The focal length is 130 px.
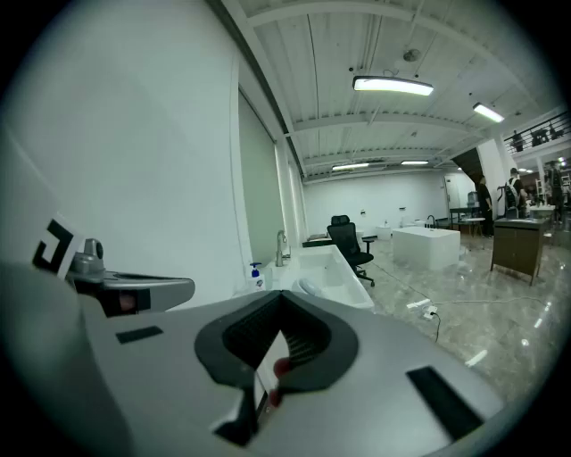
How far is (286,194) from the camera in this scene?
216.4 cm

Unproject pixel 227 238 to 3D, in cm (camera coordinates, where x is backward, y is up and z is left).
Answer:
(-52.0, -4.8, 23.3)

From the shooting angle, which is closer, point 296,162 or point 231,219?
point 231,219

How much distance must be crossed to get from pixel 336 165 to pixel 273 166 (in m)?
2.627

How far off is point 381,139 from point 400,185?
196.9cm

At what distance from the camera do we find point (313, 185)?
432.0 centimetres

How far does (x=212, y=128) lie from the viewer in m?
0.457

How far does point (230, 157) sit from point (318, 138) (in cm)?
283.1

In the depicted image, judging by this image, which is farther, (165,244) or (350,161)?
(350,161)

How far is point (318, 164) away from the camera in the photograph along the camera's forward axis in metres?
3.602

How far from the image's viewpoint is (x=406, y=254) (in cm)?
210.4

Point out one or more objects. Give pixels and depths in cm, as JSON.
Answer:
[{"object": "soap", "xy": [308, 287], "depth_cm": 48.6}]

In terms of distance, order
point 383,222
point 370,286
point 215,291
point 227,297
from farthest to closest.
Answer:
point 383,222
point 370,286
point 227,297
point 215,291

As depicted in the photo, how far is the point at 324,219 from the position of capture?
4253 millimetres

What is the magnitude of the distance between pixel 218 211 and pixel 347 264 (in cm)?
73.5

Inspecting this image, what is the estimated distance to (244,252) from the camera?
614 millimetres

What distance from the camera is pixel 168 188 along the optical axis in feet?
0.942

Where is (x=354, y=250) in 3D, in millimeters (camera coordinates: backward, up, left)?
(-2086, -391, -1153)
